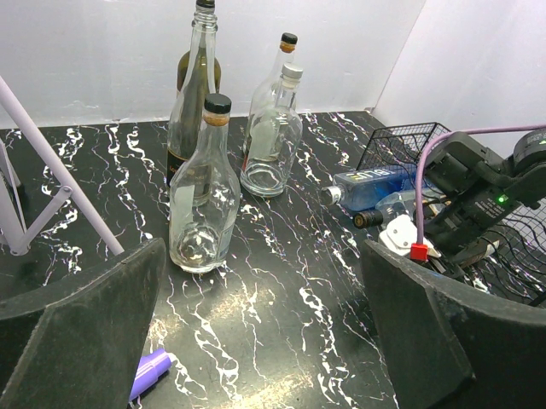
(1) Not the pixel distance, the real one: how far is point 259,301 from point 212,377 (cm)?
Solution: It comes to 12.2 centimeters.
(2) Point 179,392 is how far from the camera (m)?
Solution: About 0.369 meters.
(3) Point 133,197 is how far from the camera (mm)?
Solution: I'd say 572 millimeters.
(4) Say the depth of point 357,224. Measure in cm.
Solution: Estimated at 56.1 centimeters.
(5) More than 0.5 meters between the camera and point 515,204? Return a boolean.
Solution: False
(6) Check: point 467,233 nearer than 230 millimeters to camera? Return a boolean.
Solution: False
